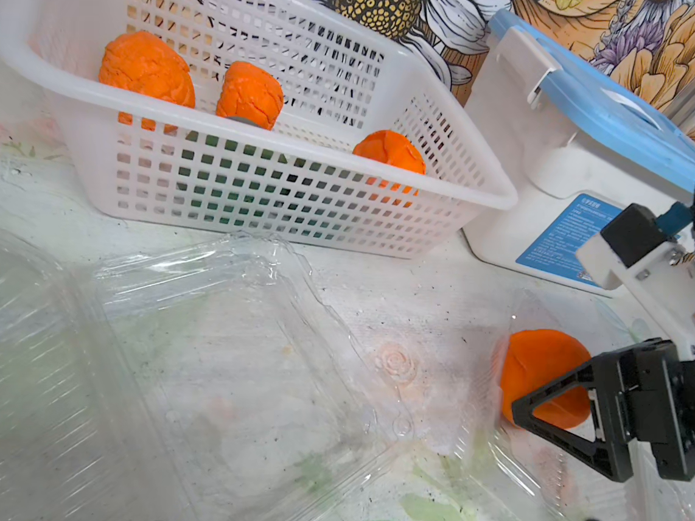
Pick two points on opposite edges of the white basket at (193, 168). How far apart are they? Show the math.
Real size ≈ 34.5 cm
Opposite edges: (14, 69), (478, 132)
Apparent size = sqrt((478 - 14)^2 + (132 - 69)^2) = 468 px
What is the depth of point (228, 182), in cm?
26.8
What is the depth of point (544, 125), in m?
0.38
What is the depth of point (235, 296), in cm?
28.3
